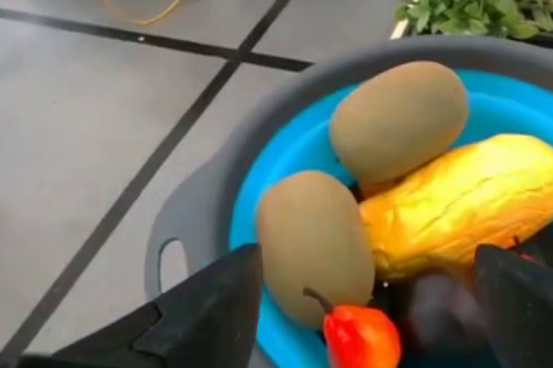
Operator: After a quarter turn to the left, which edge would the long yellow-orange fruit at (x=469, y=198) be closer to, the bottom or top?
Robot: top
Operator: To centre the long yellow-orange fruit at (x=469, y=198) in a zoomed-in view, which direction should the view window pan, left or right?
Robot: right
